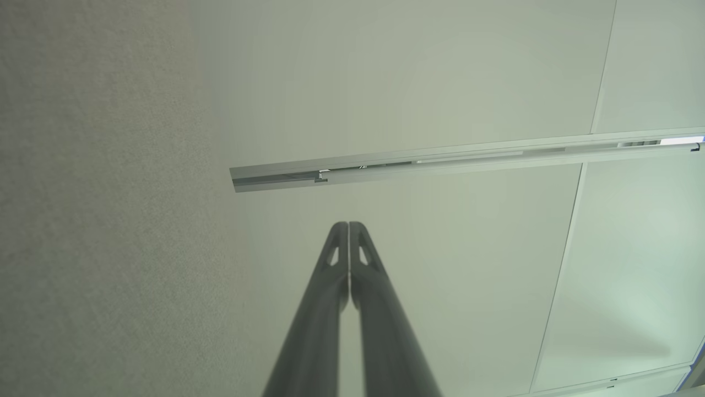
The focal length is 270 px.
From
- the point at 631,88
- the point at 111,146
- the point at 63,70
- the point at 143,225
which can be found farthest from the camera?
the point at 631,88

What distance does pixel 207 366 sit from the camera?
0.811ft

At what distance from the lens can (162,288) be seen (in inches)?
7.79

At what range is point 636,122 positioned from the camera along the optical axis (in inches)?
19.09

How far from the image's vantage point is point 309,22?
1.264ft

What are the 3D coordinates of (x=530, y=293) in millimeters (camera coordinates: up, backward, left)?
(-203, -650, -436)

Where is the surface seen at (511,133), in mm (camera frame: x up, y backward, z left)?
(146, -499, -298)

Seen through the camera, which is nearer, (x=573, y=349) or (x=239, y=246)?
(x=239, y=246)

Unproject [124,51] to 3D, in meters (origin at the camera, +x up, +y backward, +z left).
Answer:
(0.112, -0.179, 0.160)

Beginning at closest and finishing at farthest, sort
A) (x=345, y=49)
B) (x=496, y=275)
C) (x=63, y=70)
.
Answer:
(x=63, y=70) → (x=345, y=49) → (x=496, y=275)

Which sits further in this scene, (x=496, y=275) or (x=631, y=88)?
(x=496, y=275)

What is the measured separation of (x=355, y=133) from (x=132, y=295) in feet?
1.198

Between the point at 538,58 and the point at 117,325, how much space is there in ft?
2.025

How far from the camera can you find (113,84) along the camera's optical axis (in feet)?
0.551

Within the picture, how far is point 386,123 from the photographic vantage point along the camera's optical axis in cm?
44.1

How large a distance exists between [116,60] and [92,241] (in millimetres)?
122

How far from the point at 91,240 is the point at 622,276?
3.264 ft

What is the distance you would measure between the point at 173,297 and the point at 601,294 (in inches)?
36.56

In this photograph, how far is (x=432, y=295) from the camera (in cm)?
62.5

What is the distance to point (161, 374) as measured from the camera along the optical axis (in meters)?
0.187

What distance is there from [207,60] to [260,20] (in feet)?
0.415

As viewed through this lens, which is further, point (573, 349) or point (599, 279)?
point (573, 349)

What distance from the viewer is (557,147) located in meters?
0.515
